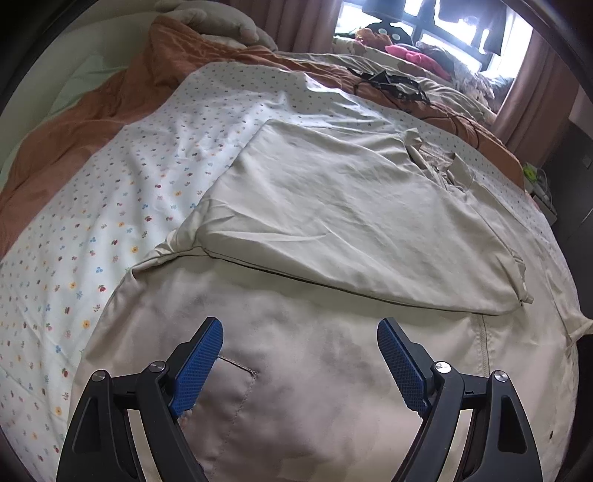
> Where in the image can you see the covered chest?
can't see any covered chest
> Locate a white flowered sheet with one point.
122,193
